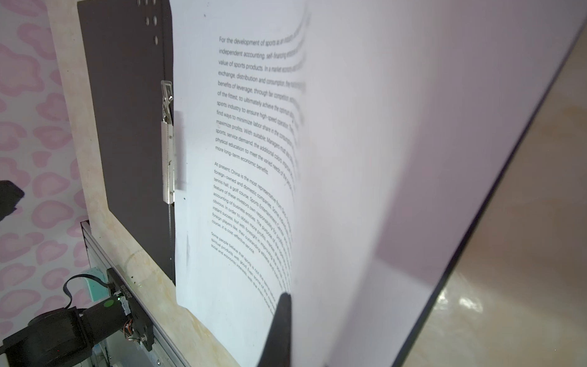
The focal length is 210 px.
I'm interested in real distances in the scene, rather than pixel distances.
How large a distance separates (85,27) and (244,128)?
339 mm

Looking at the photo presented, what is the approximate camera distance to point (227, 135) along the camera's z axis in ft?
0.526

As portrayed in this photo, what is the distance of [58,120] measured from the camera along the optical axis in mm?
495

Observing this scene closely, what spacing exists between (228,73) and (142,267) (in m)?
0.357

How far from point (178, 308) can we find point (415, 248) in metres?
0.324

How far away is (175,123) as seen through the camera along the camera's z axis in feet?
0.643

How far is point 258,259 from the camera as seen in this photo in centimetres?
16.8

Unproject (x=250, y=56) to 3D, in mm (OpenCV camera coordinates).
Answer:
(-28, -76, 134)

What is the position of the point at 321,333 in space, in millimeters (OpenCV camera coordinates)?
(19, 95, 142)

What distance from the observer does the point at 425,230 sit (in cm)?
9.7

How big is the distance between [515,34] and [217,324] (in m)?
0.295

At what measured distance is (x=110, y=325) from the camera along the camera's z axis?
38.5 cm

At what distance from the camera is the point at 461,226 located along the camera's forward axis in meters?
0.090

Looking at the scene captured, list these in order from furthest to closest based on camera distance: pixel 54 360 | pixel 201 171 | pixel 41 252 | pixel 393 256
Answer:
pixel 41 252 > pixel 54 360 > pixel 201 171 > pixel 393 256

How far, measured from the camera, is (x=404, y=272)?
4.14 inches

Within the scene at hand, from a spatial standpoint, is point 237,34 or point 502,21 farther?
point 237,34

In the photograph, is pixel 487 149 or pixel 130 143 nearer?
pixel 487 149

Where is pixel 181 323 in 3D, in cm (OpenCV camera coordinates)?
(-16.2, 18.8, 29.8)

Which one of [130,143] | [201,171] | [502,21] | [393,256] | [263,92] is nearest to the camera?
[502,21]

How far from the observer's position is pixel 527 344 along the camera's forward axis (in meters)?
0.087

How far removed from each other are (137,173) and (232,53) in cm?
23.2

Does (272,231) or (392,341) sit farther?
(272,231)

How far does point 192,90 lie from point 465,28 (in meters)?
0.176
